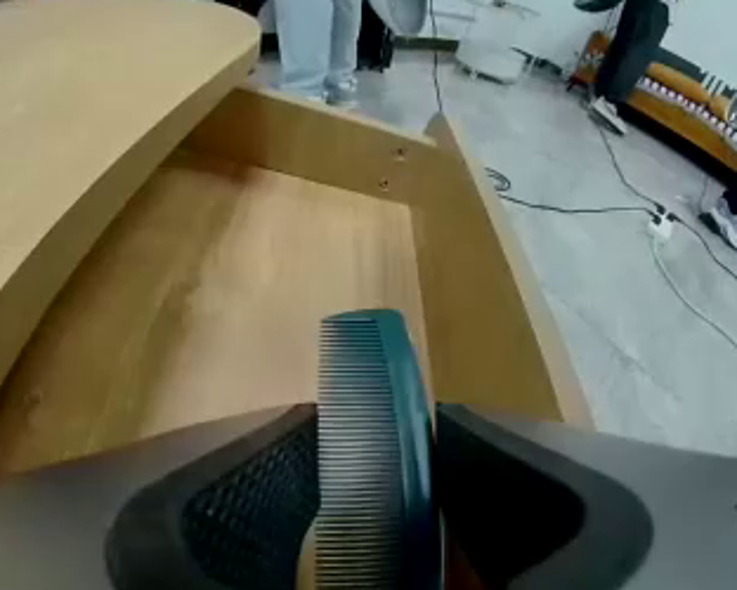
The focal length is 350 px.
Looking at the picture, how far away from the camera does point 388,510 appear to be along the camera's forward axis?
0.297 ft

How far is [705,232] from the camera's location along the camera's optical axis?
124.8 centimetres

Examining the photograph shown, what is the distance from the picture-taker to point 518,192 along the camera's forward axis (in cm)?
105.5

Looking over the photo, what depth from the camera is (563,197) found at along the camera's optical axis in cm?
111.1

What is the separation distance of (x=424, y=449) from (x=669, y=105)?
3.02m

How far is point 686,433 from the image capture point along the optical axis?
2.001 ft

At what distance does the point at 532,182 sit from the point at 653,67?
2.08 metres

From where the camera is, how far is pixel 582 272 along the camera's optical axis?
86.3cm

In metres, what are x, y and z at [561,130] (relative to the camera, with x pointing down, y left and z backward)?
(-0.830, -1.012, -1.584)

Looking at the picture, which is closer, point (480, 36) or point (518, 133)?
point (518, 133)

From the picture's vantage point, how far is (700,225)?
128.2 cm

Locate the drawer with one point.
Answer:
[263, 305]

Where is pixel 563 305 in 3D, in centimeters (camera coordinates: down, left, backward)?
(3.5, -44.9, -76.9)

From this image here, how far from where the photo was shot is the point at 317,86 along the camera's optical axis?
0.96 m

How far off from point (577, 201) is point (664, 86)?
74.92 inches

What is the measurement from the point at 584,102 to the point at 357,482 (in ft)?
10.14

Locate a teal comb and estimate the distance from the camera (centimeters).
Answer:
[374, 421], 10.2 centimeters

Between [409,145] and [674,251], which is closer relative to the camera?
[409,145]

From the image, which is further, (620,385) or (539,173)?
(539,173)
